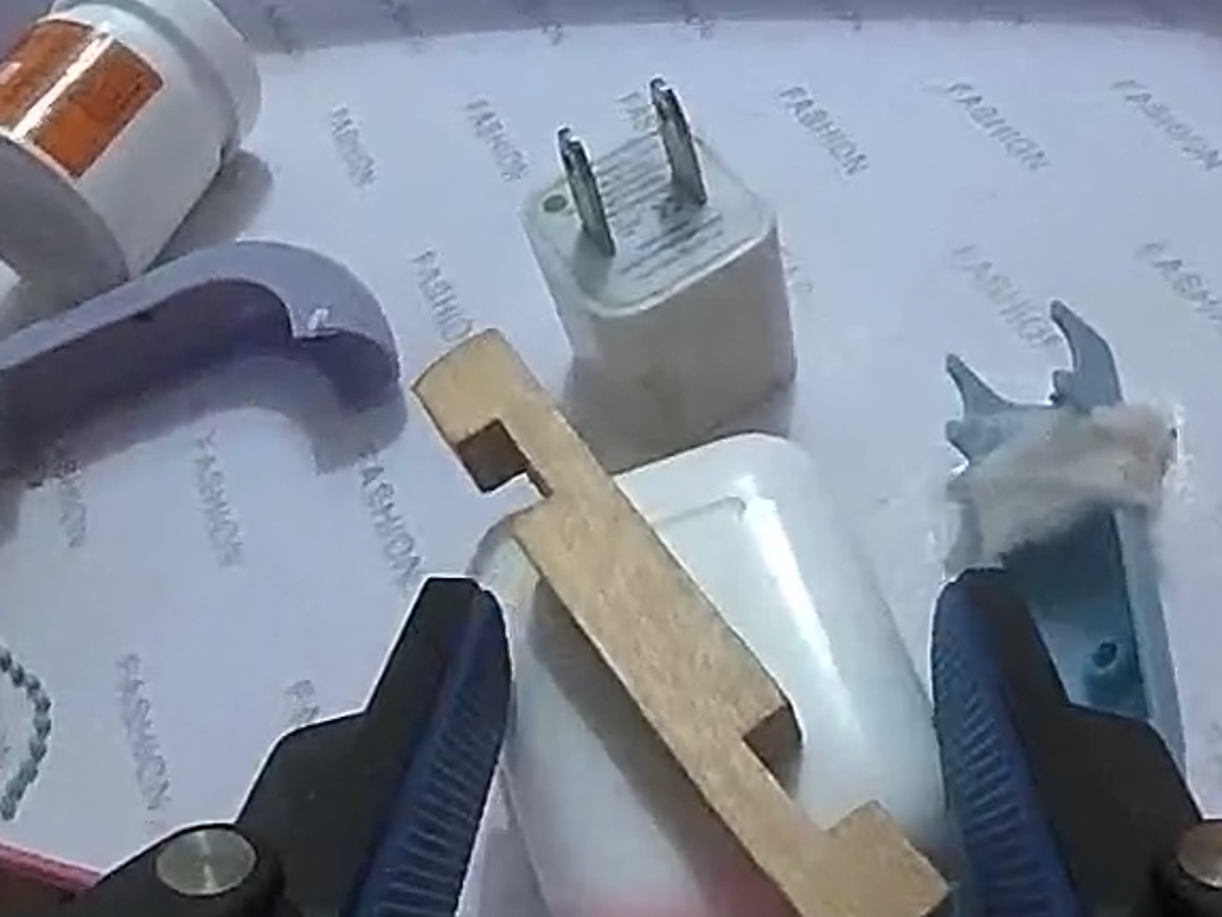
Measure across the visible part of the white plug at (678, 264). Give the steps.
Physical span ≈ 2.7 cm
Endpoints: (551, 295), (779, 240)
Apparent span = √((779 - 551)² + (295 - 240)²) = 235 px
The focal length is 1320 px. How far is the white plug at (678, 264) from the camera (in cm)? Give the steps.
Depth = focal length × physical span / apparent span = 1320 × 2.7 / 235 = 15.2 cm
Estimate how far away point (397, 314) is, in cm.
18.8
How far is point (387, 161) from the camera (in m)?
0.21
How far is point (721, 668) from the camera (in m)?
0.11
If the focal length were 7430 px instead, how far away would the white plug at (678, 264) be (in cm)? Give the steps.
Depth = focal length × physical span / apparent span = 7430 × 2.7 / 235 = 85.4 cm
